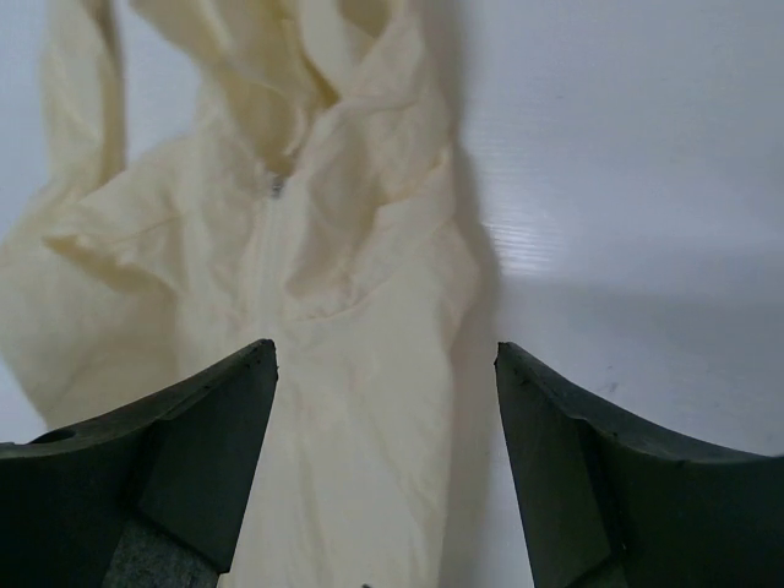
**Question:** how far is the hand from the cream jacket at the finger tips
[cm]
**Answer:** approx. 15.0 cm

